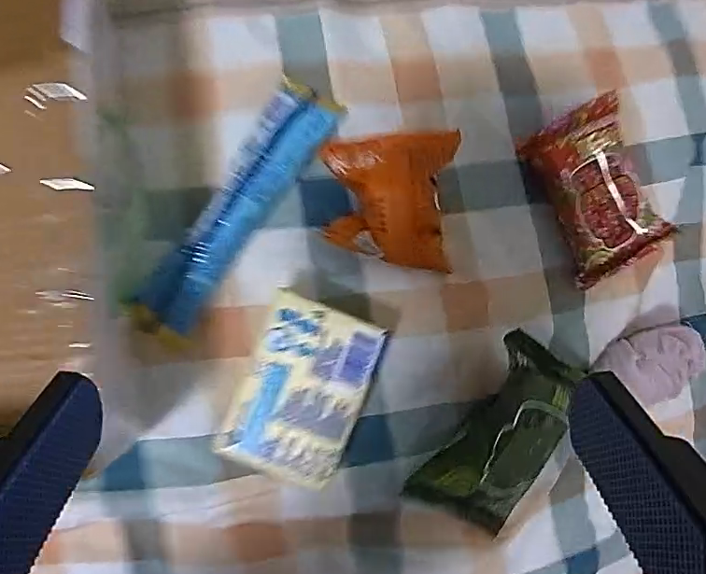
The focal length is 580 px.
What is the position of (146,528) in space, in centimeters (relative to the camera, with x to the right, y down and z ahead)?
(-11.8, 14.5, 30.1)

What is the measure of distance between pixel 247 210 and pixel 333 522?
0.624ft

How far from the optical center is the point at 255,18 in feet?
1.082

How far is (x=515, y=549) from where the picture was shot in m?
0.344

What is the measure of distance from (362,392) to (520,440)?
0.313 feet

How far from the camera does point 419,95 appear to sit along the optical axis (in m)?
0.345

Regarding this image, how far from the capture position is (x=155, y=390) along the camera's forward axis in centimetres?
30.8

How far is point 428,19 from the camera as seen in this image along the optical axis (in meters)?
0.349

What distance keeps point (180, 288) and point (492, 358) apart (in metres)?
0.189

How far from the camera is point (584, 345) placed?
355 millimetres

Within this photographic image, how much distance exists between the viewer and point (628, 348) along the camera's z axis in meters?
0.352

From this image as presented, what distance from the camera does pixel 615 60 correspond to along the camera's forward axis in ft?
1.183

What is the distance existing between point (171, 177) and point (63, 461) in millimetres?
248

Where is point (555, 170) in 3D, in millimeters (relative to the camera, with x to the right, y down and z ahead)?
(130, -72, 344)

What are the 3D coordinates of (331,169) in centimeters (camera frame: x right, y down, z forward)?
(-1.2, -6.8, 32.9)

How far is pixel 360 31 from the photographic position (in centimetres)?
34.1

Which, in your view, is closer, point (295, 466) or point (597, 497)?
point (295, 466)

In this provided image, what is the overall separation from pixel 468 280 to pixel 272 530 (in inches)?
7.49

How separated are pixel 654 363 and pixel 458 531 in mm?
164

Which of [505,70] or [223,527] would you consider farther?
[505,70]
